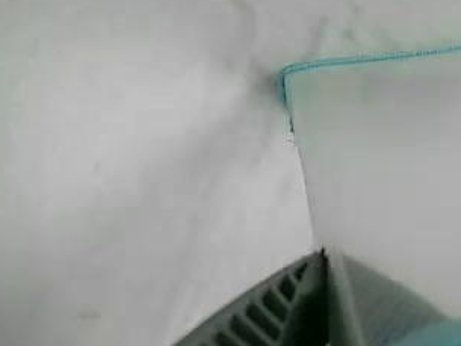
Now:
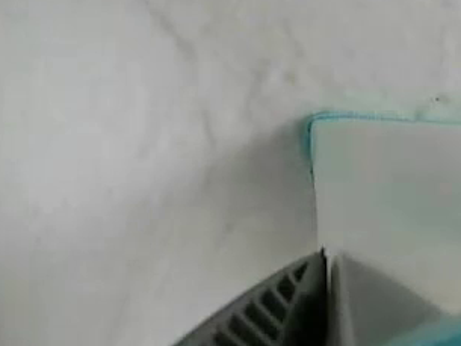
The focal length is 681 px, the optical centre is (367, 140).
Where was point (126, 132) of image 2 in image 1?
[186, 92]
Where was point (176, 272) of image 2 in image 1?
[234, 233]
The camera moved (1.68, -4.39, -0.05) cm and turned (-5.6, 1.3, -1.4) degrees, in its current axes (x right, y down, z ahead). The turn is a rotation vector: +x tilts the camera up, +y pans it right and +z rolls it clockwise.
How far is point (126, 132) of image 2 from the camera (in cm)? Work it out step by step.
Same point in image 1: (186, 92)
Lens distortion: small
Without the rotation = (186, 92) rotated by (5.6, -1.3, 1.4) degrees = (169, 19)
Parallax in y = 19 - 132 = -113 px
Pixels from centre = 19 - 140 = -121 px
Depth = (focal length * move down - pixels from centre * move ahead) / parallax = (681 * (-4.39) - (-121) * (-0.05)) / (-113) = (-2989.59 - 6.05) / (-113) = -2995.64 / (-113) = 26.5 cm
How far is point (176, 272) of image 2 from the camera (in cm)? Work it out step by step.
Same point in image 1: (234, 233)
Lens distortion: small
Without the rotation = (234, 233) rotated by (5.6, -1.3, 1.4) degrees = (218, 163)
Parallax in y = 163 - 272 = -109 px
Pixels from centre = 163 - 140 = 23 px
Depth = (focal length * move down - pixels from centre * move ahead) / parallax = (681 * (-4.39) - 23 * (-0.05)) / (-109) = (-2989.59 - (-1.15)) / (-109) = -2988.44 / (-109) = 27.4 cm
